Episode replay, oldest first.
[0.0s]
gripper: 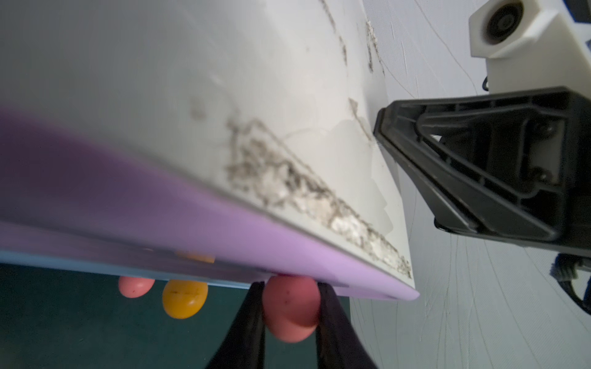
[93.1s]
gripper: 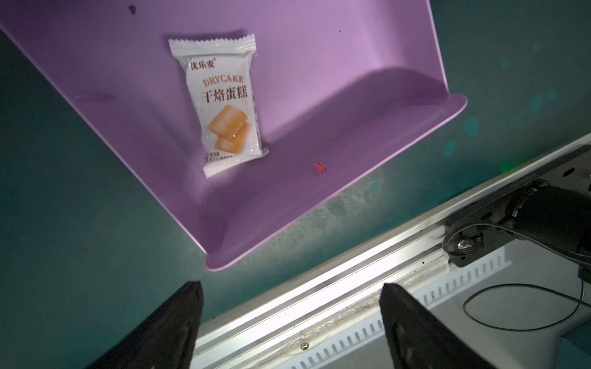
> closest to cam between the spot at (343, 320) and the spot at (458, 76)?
I'd say the spot at (458, 76).
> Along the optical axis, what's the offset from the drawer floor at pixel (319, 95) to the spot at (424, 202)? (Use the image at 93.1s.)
Roughly 2 inches farther from the camera.
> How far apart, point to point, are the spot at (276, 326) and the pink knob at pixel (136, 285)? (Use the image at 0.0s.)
That's roughly 5 inches.
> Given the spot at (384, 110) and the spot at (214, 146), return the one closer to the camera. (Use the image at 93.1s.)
Closer: the spot at (214, 146)
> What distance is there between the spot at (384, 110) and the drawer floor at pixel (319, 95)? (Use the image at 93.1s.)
2 inches or so.
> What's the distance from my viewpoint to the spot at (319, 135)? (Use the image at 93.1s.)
It's roughly 7 inches from the lens.
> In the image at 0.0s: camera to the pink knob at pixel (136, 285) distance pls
Close to 6 inches.
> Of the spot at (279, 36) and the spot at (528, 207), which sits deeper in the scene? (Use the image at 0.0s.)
Probably the spot at (528, 207).
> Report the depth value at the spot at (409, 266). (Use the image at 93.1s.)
10 inches or so.
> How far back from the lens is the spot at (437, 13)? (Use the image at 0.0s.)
About 16 inches from the camera.
